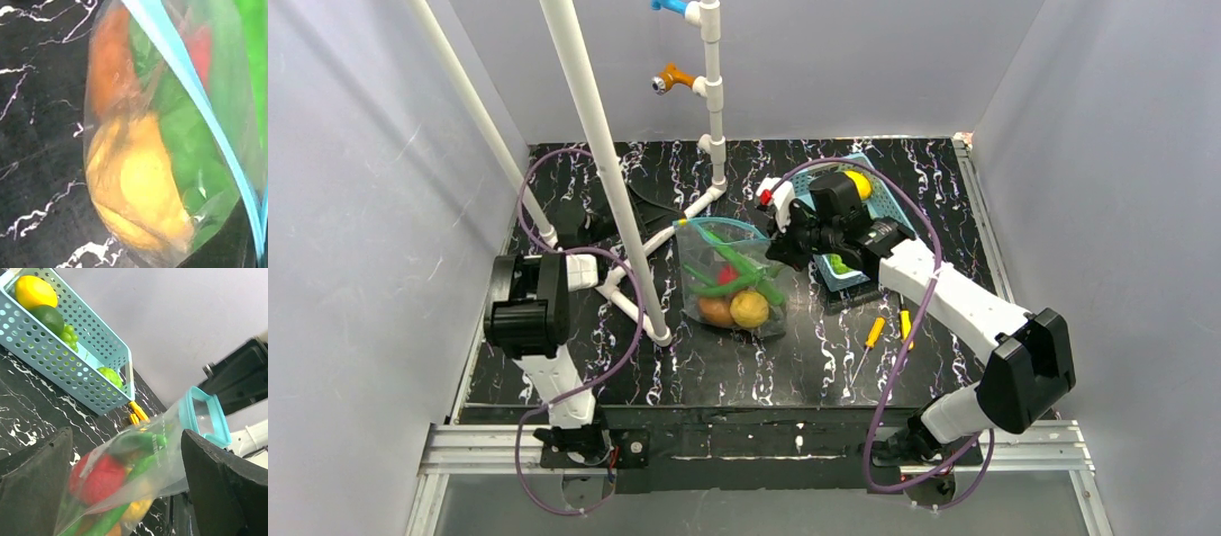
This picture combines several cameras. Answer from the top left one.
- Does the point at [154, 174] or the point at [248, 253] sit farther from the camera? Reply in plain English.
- For the point at [154, 174] versus the point at [248, 253], the deeper object is the point at [154, 174].
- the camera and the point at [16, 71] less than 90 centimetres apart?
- yes
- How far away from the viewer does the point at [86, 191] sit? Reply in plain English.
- The distance between the lens and the point at [86, 191] is 35.2 centimetres.
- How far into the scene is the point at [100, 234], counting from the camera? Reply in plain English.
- Along the camera's viewing axis, the point at [100, 234] is 34.6 centimetres out.
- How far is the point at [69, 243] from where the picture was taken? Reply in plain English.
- The point at [69, 243] is at a depth of 35.2 centimetres.
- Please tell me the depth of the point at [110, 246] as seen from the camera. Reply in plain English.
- The point at [110, 246] appears at a camera distance of 34.4 centimetres.
